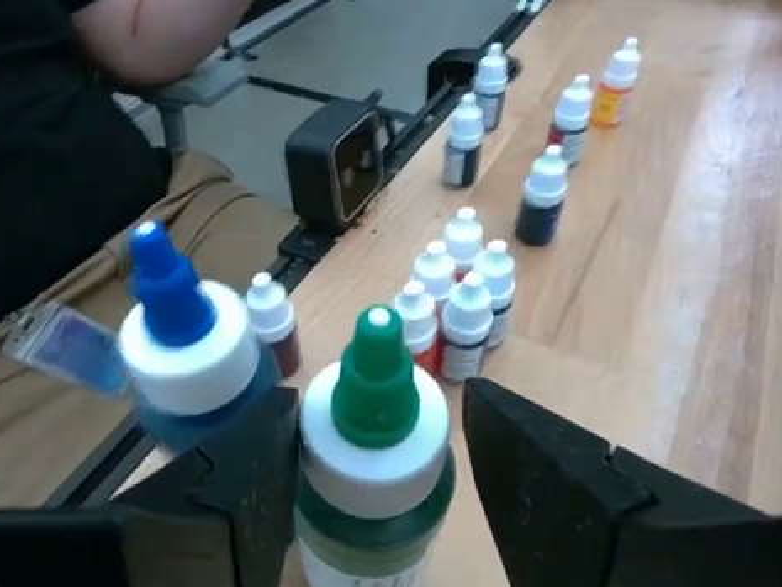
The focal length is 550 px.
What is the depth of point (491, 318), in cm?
19.6
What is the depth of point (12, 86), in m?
0.482
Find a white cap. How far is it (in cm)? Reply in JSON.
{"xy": [269, 308], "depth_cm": 19.4}
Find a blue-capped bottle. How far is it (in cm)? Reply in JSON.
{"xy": [202, 369], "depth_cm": 10.9}
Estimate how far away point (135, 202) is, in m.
0.576
